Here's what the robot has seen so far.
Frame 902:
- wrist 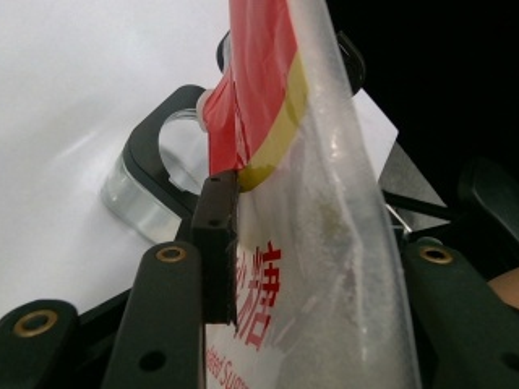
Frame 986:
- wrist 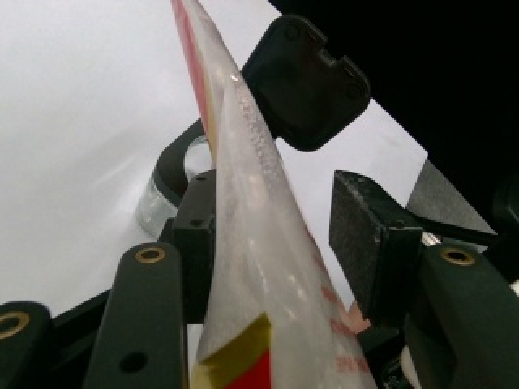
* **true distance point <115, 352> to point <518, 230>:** 41 cm
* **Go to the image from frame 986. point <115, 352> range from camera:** 5 cm
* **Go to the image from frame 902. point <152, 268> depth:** 7 cm
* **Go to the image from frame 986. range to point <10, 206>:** 23 cm
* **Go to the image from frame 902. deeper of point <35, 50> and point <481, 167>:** point <481, 167>
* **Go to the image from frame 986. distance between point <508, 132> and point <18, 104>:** 120 cm
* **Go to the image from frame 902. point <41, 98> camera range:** 24 cm
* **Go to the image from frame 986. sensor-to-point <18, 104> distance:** 26 cm
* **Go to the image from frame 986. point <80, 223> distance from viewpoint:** 25 cm
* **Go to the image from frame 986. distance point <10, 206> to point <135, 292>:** 22 cm
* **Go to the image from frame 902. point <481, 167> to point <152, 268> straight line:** 41 cm
